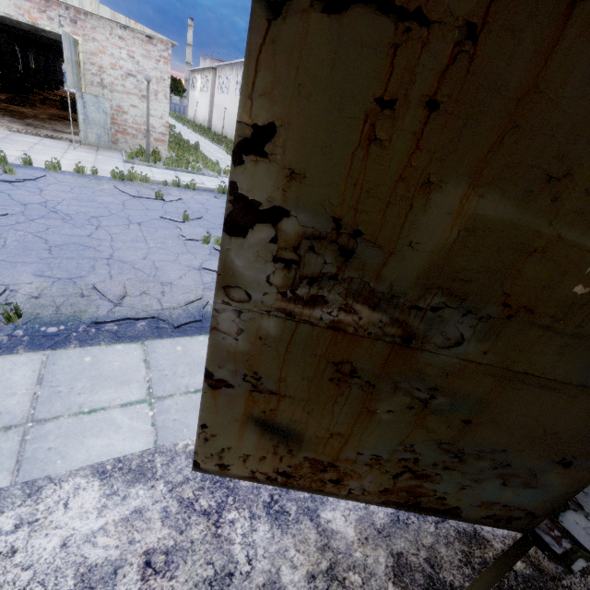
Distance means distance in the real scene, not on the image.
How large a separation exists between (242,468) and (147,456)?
104 cm

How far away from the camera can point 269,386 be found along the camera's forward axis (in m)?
1.80

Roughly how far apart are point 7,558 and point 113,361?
6.16 ft

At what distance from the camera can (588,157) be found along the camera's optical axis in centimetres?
115

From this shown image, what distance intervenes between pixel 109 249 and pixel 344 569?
6139 mm

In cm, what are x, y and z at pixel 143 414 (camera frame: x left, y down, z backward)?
(154, 121, -300)

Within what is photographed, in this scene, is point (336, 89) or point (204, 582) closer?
point (336, 89)

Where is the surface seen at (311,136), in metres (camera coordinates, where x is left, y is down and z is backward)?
(-0.06, -0.62, -1.16)

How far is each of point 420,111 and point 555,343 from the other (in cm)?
138

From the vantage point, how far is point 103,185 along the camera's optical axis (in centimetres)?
919

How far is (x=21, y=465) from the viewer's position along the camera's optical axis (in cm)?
238

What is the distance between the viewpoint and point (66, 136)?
13969 millimetres

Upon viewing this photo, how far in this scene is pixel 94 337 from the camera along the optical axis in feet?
12.2

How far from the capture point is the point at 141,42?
1309 centimetres

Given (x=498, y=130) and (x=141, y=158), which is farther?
(x=141, y=158)

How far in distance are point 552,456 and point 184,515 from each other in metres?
2.64

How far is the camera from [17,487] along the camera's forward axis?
2.24 m

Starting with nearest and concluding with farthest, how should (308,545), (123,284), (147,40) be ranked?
1. (308,545)
2. (123,284)
3. (147,40)

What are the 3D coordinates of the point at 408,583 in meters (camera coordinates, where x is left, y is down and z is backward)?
(-0.78, 1.97, -2.02)

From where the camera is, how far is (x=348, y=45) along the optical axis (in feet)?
3.36

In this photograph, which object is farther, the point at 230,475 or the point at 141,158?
the point at 141,158

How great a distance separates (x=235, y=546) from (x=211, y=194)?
11.3 metres

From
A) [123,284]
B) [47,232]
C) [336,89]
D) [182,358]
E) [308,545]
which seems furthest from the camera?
[47,232]
